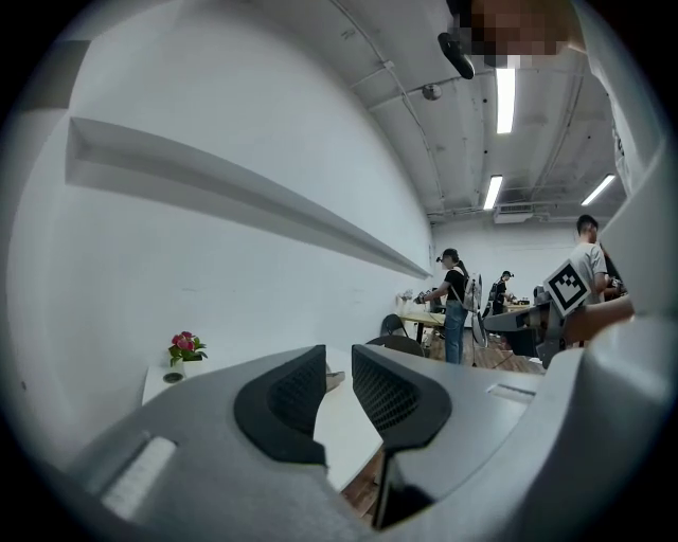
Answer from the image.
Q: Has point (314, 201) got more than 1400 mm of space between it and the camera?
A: No
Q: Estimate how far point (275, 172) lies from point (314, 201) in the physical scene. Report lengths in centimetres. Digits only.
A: 22.4
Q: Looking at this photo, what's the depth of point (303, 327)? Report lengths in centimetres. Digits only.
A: 86.2
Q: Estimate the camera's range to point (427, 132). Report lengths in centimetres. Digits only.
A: 178.7
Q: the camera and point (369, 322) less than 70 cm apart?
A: No
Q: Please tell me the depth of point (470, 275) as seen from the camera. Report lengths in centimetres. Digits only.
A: 149.1
